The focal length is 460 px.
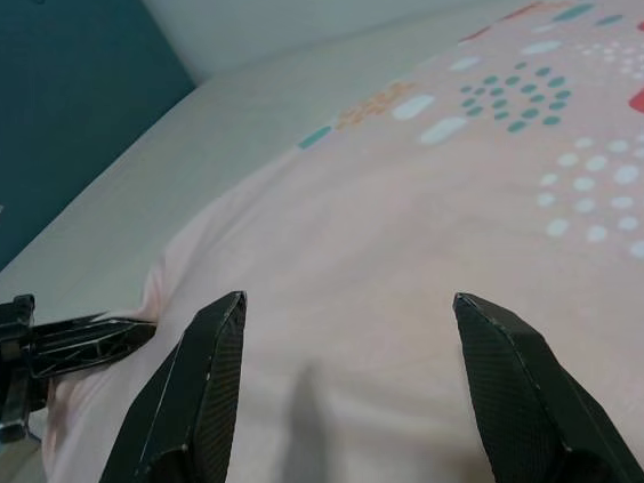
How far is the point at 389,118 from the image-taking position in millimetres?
285

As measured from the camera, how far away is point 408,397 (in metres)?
0.141

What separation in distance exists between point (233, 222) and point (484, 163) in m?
0.146

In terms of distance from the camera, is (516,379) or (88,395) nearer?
(516,379)

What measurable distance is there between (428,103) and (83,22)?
2.907 feet

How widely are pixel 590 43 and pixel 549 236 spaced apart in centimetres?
14.5

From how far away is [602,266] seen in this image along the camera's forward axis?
155 millimetres

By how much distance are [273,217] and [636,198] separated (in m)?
0.163

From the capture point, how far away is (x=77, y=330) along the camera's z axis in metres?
0.285

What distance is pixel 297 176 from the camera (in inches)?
10.86

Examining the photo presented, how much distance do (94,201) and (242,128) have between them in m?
0.321

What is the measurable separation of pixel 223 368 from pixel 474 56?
0.918ft

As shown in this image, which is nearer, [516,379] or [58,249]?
[516,379]

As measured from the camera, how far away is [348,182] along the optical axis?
243mm

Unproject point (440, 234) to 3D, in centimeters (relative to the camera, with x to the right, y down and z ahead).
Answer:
(4.8, -0.3, 18.9)

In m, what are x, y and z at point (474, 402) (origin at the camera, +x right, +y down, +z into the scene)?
(0.032, 0.034, 0.098)

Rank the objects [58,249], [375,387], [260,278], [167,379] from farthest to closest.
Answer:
1. [58,249]
2. [260,278]
3. [375,387]
4. [167,379]

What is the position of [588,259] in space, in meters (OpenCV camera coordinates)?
(0.091, 0.006, 0.160)

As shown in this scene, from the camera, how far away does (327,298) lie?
0.186 metres

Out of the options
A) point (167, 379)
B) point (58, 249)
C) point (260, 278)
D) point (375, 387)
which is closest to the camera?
point (167, 379)

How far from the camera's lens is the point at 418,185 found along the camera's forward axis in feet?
0.720

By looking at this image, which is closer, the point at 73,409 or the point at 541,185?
the point at 541,185

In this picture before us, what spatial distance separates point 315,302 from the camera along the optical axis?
0.613 feet
